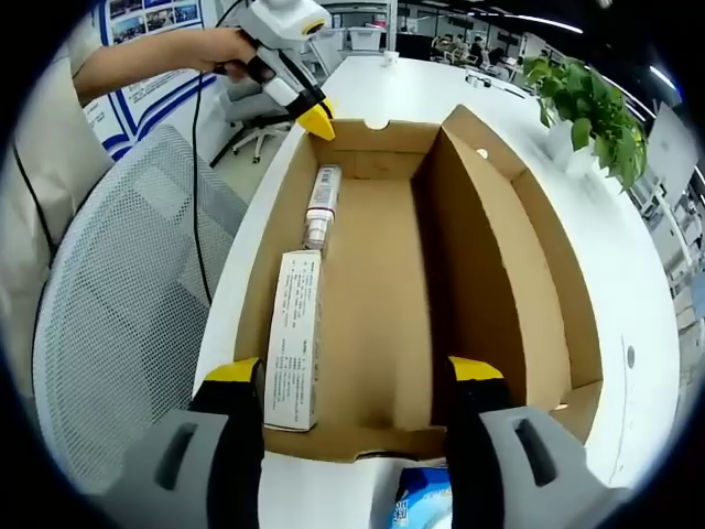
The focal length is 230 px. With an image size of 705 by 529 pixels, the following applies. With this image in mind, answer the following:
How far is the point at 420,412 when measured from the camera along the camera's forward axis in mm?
153

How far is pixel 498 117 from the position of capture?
1.576ft

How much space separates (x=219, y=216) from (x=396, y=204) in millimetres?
219

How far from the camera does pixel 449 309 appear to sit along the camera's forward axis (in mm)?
192

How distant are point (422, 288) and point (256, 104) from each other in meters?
1.822

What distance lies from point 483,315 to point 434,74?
108.2 centimetres

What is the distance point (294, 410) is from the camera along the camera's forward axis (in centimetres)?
10.6

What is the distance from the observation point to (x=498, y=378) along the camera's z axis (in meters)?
0.076

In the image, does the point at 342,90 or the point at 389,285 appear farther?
the point at 342,90

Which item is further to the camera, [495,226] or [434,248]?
[434,248]

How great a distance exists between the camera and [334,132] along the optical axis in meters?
0.236

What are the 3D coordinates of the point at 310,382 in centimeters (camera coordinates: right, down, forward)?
(-2.4, 6.9, 11.5)

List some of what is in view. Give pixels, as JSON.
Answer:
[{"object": "blue wipes pack", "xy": [424, 513]}]

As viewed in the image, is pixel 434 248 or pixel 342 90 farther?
pixel 342 90

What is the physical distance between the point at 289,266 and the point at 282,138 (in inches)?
79.41

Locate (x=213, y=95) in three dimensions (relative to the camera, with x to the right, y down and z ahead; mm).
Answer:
(-1139, -1338, 1265)

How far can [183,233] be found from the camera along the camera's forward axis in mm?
209

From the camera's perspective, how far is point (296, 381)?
4.54 inches
